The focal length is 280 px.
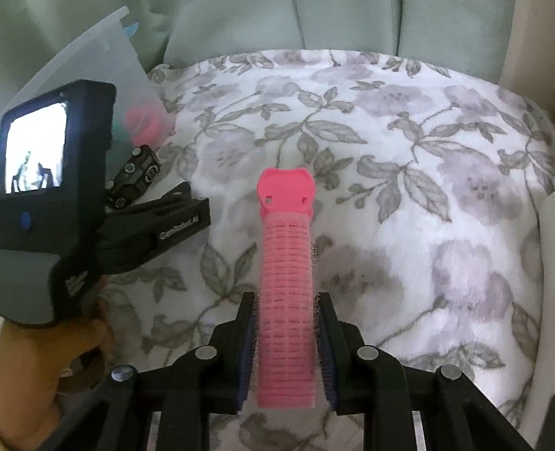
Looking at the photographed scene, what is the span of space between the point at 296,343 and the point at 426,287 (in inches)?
3.70

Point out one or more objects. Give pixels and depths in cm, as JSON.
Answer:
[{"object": "pink ribbed hair roller", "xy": [286, 297], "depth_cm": 10.3}, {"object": "floral blanket", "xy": [436, 198], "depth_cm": 17.0}]

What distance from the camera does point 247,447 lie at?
121 mm

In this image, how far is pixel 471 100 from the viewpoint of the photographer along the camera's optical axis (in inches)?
8.27

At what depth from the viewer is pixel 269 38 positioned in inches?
12.11

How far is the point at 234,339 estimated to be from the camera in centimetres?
8.4

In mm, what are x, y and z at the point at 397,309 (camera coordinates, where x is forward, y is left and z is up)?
(142, -68, -48)

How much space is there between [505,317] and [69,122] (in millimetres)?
252

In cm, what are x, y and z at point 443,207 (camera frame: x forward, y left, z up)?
(16.5, -11.3, 1.2)

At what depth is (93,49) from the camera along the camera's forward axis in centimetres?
16.3

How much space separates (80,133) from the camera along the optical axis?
9.4cm

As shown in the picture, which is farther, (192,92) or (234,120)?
(192,92)

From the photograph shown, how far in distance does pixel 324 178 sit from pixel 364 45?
0.193 m

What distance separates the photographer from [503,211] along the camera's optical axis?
5.85 inches

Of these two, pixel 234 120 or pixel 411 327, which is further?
pixel 234 120

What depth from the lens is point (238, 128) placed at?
267mm

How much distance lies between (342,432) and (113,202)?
0.873 ft

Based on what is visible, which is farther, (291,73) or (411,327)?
(291,73)
